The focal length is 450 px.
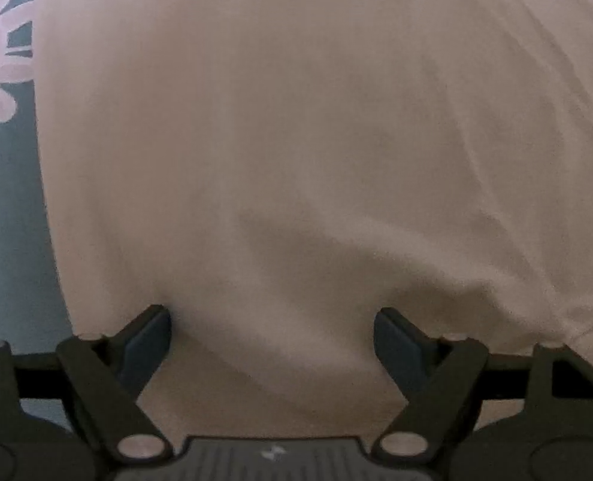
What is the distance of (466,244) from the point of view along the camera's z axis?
0.576 ft

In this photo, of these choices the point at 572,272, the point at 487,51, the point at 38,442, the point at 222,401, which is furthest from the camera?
the point at 487,51

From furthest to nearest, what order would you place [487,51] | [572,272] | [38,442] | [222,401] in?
[487,51], [572,272], [222,401], [38,442]

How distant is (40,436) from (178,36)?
19.0 centimetres

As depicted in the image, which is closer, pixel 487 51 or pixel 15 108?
pixel 15 108

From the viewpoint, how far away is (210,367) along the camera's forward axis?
15.0 cm

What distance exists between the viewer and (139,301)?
6.02 inches

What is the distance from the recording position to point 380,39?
0.684 ft

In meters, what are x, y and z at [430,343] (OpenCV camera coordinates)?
(0.034, 0.027, 0.109)

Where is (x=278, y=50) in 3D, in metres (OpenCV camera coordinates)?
(-0.008, -0.090, 0.198)

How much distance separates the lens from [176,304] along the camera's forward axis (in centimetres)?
15.5

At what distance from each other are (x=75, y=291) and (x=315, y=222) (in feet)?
0.309

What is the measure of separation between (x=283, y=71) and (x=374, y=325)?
119 mm

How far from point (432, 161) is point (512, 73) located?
8.5cm

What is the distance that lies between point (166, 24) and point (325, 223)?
0.127 meters

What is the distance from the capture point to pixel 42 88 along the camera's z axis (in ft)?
0.567

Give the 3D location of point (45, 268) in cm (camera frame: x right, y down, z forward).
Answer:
(-10.2, 1.3, 16.2)

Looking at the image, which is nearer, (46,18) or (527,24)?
(46,18)

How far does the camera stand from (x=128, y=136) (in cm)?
17.4

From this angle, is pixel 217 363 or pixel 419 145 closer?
pixel 217 363

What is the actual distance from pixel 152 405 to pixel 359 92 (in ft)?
0.517

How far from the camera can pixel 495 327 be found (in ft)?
0.534

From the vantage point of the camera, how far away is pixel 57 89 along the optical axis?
174 millimetres
